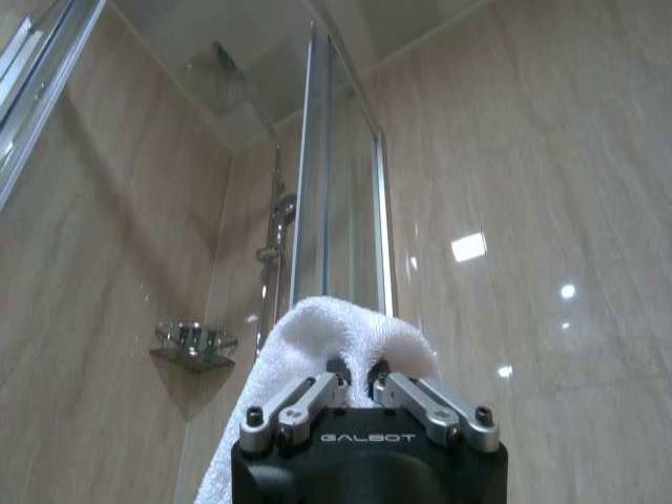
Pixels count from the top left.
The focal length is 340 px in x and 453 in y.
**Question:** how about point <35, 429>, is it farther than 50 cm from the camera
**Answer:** Yep.

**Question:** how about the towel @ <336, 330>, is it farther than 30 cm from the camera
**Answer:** Nope.

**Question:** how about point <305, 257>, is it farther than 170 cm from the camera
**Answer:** Nope.

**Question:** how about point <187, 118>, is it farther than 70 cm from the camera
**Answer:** Yep.

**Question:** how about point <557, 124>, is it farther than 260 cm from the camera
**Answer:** Nope.

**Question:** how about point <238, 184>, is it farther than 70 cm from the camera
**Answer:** Yep.

